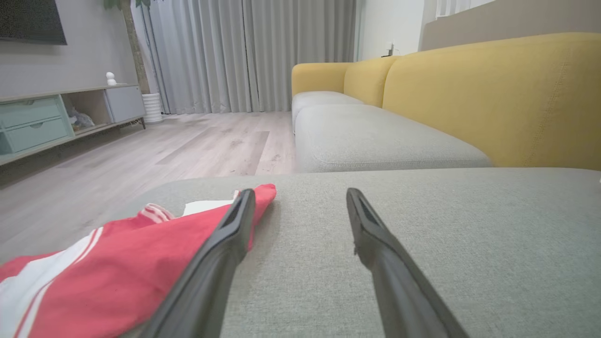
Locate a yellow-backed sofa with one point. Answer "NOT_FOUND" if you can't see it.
(492, 94)

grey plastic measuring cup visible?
No

